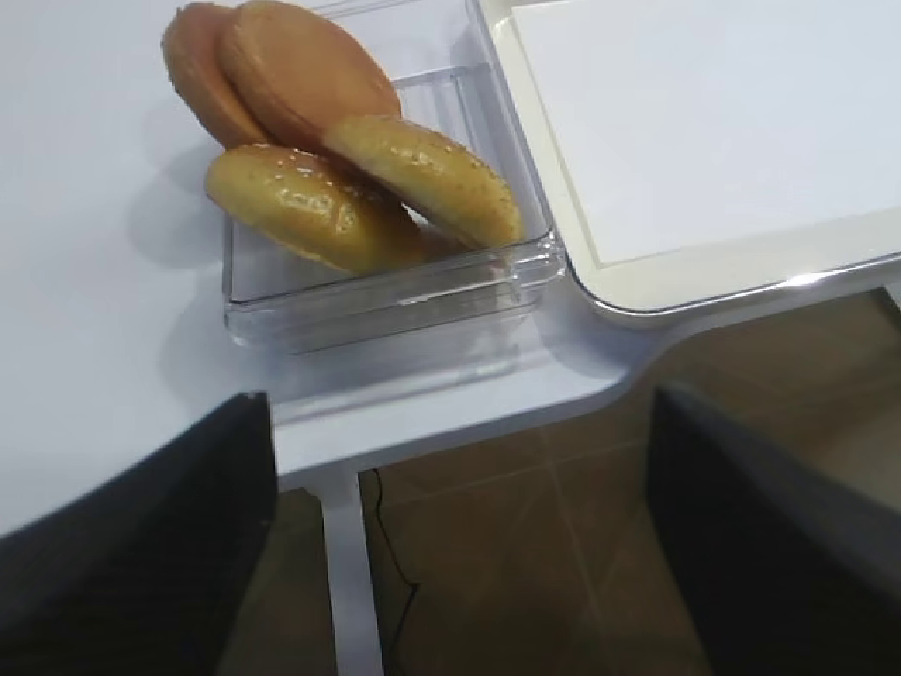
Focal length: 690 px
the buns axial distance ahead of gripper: 15cm.
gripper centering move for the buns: 1cm left and 2cm up.
